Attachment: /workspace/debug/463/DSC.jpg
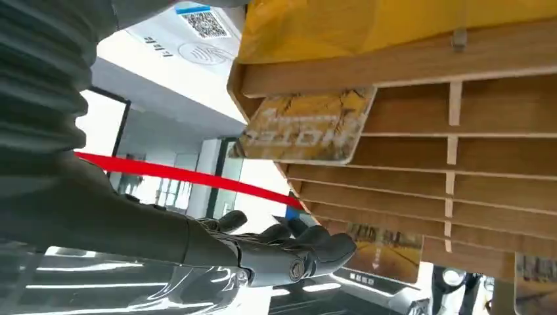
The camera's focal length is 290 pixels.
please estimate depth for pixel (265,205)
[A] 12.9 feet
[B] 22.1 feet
[A] 12.9 feet
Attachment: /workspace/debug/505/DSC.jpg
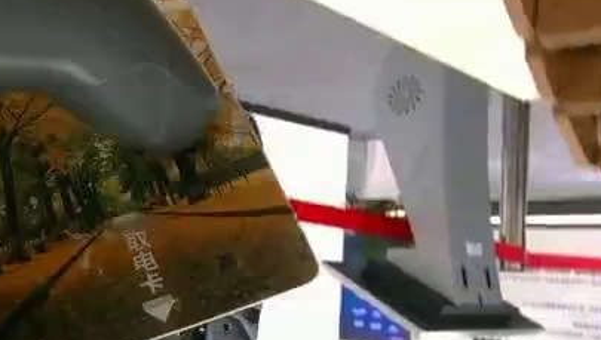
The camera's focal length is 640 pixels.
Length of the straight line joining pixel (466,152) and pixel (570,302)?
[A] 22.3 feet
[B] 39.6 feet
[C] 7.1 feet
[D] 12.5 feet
[A] 22.3 feet
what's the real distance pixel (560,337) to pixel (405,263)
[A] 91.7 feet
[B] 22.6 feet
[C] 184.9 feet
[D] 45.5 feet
[B] 22.6 feet
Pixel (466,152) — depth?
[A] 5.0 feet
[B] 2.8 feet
[A] 5.0 feet
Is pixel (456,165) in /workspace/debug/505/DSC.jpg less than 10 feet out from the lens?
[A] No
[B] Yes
[B] Yes
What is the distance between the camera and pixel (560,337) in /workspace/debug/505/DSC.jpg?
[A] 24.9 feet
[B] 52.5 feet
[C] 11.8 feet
[A] 24.9 feet
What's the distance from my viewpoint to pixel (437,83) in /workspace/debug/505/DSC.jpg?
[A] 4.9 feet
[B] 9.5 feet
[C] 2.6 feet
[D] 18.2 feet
[A] 4.9 feet
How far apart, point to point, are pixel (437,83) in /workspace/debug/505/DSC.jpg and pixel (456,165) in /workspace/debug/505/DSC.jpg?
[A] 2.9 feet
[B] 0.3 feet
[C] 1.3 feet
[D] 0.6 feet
[D] 0.6 feet
